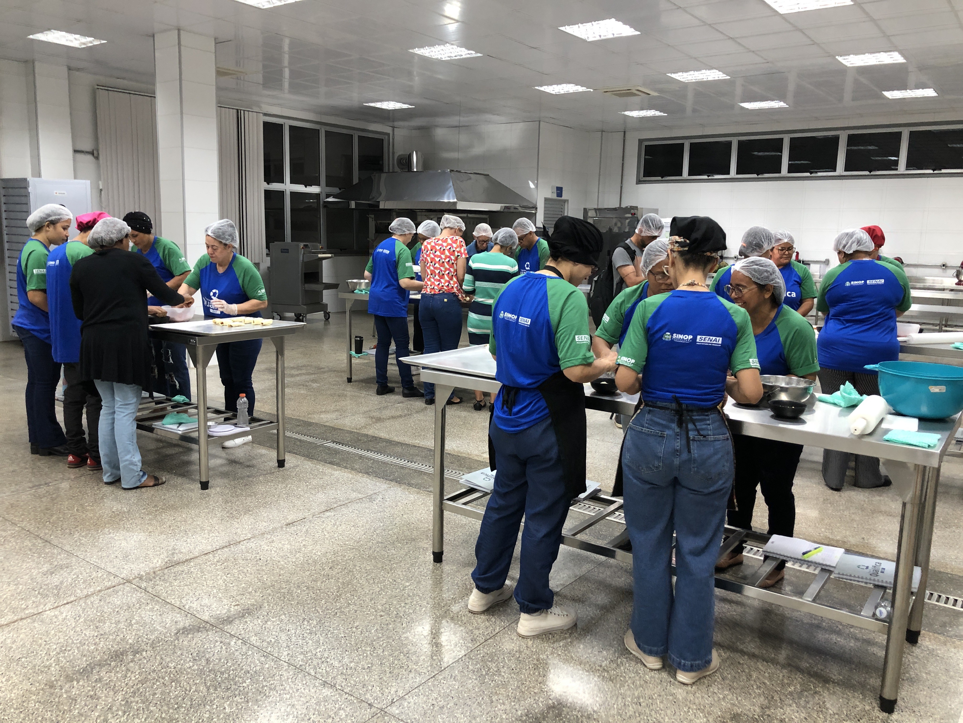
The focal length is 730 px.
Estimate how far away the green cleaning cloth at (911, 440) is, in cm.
217.4
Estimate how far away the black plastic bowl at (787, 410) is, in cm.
237.7
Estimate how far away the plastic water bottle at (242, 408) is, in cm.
451.6
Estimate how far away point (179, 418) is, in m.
4.40
